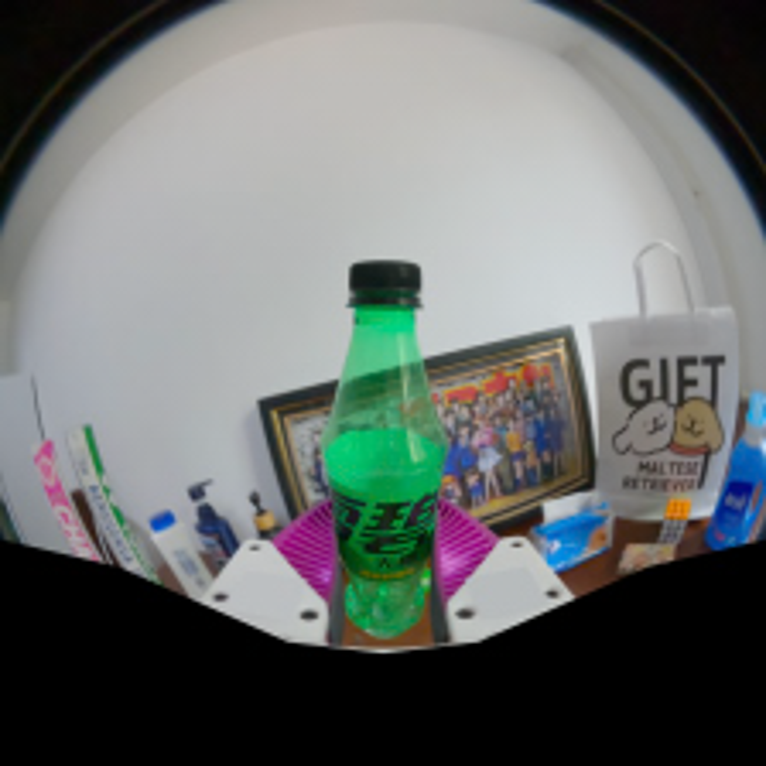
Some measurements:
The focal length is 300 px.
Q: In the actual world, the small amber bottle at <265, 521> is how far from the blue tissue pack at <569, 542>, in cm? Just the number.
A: 48.2
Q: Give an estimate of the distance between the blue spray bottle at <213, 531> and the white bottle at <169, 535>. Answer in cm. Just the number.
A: 9.5
